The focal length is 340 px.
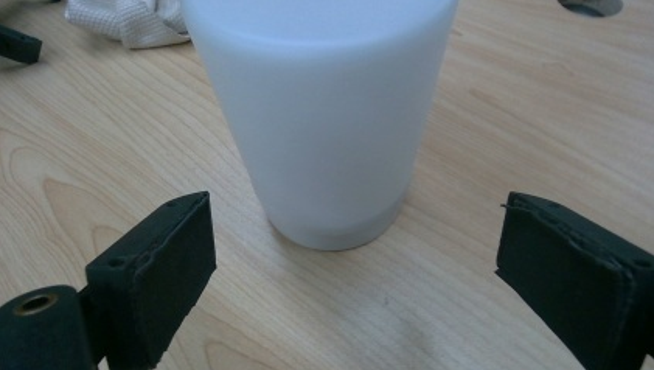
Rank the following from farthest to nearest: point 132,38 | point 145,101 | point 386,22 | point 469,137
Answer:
point 132,38, point 145,101, point 469,137, point 386,22

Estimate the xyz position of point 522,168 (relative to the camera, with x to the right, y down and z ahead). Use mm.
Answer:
(115, -10, 197)

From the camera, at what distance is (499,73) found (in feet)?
0.790

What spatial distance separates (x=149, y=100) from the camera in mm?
246

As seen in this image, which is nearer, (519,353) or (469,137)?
(519,353)

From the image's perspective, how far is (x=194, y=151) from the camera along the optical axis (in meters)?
0.218

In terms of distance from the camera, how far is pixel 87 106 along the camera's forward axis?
24.7 cm

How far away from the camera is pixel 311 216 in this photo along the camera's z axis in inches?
5.85

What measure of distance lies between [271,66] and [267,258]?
4.49 inches

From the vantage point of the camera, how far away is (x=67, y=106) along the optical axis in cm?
24.8

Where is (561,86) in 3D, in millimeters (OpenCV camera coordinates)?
(162, -68, 231)

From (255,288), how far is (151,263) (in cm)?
11.0

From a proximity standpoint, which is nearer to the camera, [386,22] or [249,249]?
[386,22]

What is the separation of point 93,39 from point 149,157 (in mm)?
158

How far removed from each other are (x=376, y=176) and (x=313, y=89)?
0.051 m

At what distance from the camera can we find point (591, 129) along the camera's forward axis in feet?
0.687

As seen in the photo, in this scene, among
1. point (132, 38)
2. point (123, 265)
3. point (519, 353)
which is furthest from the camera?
point (132, 38)

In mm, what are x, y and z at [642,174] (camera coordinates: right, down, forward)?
(180, -6, 191)

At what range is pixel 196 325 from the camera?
0.526ft

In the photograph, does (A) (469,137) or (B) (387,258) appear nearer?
(B) (387,258)

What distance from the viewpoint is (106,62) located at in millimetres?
273

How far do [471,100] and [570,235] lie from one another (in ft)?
0.582

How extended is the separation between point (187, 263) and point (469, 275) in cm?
13.8
